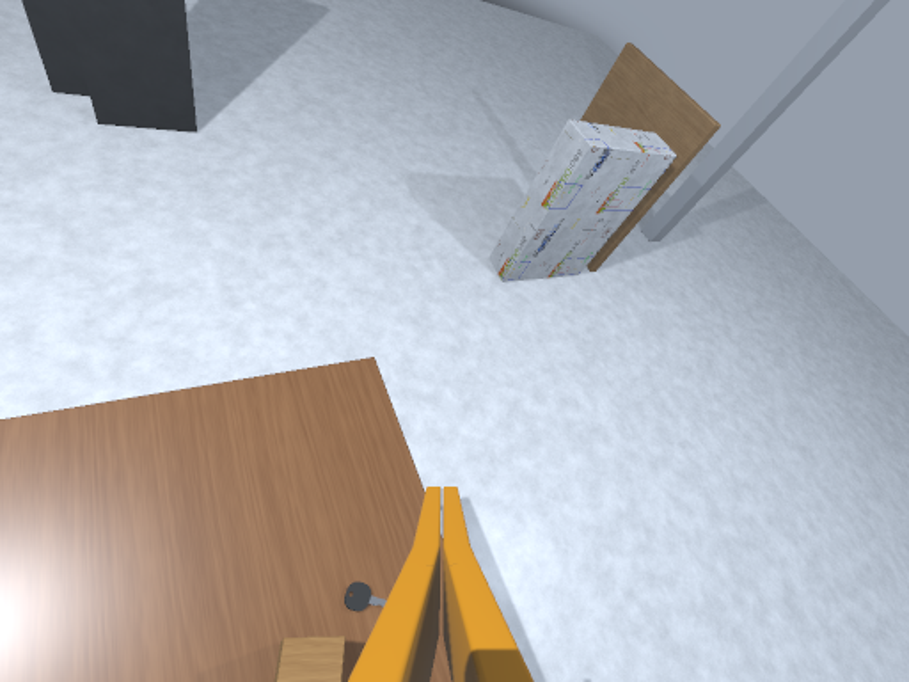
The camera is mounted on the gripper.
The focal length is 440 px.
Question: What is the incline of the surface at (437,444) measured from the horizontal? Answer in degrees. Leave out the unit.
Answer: 0

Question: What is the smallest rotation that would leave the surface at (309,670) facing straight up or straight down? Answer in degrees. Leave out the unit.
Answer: 0

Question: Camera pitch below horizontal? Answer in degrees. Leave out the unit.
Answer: 48

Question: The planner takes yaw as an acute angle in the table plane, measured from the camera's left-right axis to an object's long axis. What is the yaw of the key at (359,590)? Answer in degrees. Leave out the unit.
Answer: 12

